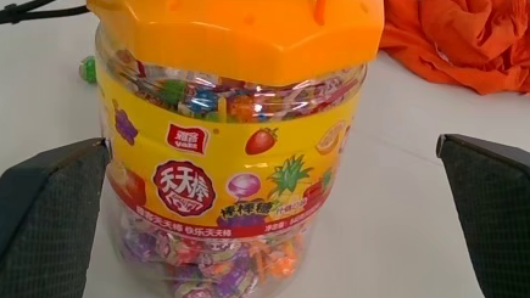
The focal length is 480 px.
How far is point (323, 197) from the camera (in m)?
0.27
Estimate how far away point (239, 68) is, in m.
0.19
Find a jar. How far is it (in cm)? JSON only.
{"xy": [228, 139], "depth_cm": 20.8}
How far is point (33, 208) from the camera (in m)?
0.07
